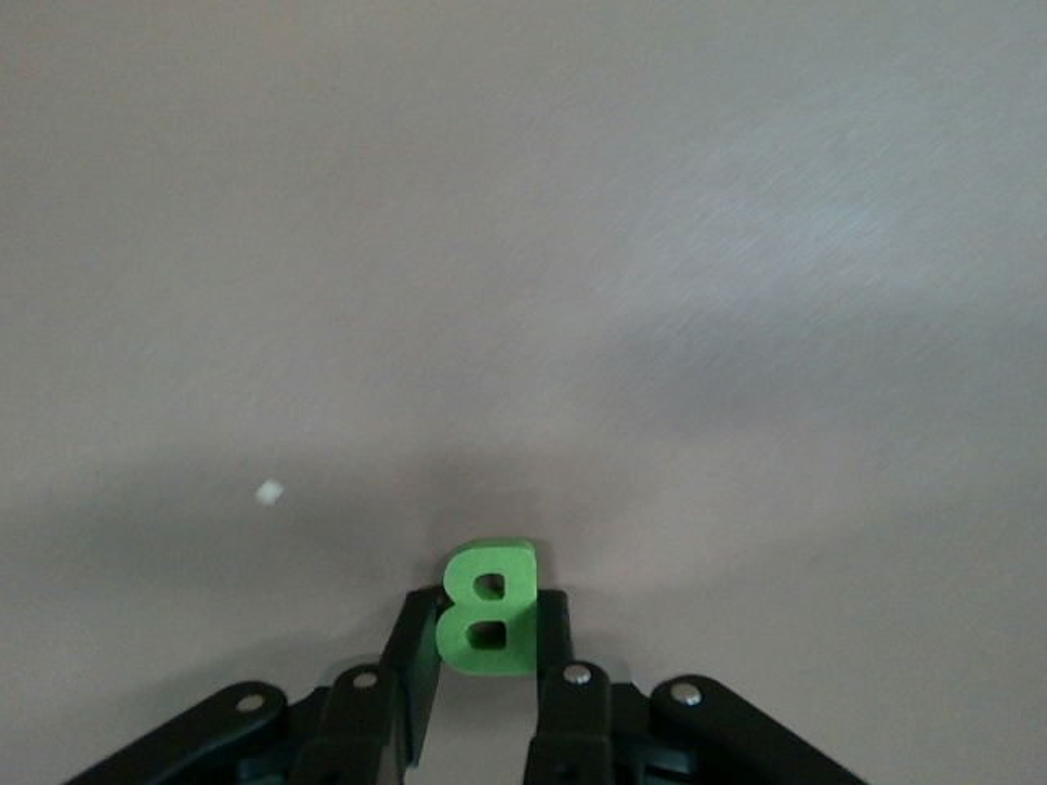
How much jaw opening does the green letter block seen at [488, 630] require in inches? 0.8
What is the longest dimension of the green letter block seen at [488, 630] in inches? 1.2
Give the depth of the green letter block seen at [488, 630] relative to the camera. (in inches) 6.1
